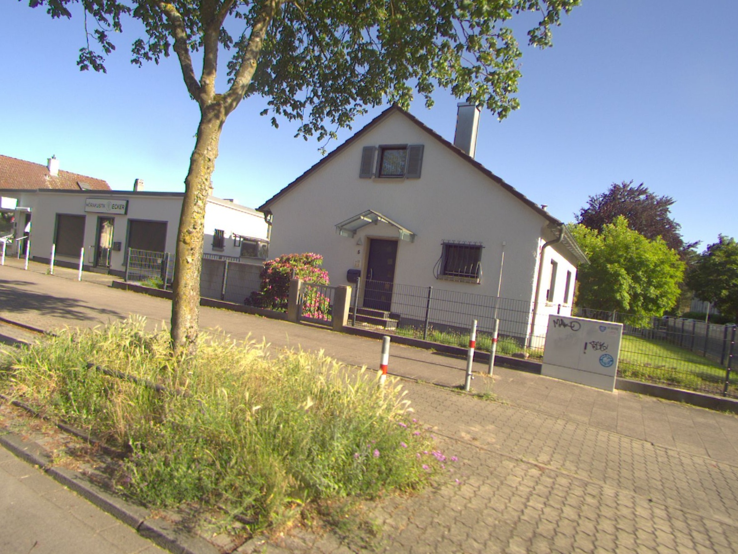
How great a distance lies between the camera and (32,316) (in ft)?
27.6

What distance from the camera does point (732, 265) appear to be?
156 feet

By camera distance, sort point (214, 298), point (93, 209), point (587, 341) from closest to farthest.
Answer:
point (587, 341) → point (214, 298) → point (93, 209)

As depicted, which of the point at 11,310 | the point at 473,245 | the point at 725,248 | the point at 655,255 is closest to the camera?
the point at 11,310

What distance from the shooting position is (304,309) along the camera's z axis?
11.7 m

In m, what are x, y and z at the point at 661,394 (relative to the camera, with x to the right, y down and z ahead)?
(4.67, 1.80, 7.31)

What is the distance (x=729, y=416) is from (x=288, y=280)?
8966 mm

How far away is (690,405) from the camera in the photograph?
23.2 feet

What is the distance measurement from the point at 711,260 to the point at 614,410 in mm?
54390

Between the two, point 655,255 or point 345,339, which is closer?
point 345,339

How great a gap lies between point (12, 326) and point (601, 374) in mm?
9721

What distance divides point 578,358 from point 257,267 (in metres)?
8.69

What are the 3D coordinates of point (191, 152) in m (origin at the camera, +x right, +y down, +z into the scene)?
(-1.80, -1.21, 4.61)

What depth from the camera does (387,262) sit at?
43.9 feet

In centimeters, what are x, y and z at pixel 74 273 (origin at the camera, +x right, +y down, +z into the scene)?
(-1242, -14, 1897)

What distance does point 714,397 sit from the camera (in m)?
7.96

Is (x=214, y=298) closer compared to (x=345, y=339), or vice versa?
(x=345, y=339)

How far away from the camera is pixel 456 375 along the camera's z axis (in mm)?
7299

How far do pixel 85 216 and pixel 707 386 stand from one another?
23.2 m

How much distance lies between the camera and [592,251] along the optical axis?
2528 centimetres

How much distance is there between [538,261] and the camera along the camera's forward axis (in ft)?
36.6

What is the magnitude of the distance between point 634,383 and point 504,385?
7.77 ft

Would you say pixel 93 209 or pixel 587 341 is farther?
pixel 93 209
